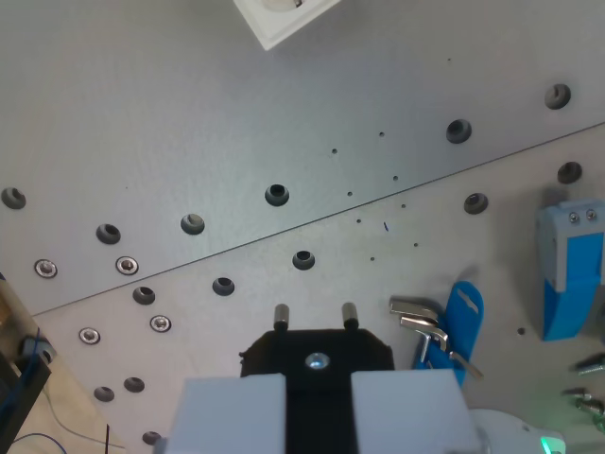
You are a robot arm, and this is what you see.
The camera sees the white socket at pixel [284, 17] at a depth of 33 cm.
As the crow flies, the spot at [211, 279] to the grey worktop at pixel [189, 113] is 14 cm.
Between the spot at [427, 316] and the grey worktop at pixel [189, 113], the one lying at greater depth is the spot at [427, 316].
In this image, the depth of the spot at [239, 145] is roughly 42 cm.
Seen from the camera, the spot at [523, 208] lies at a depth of 45 cm.
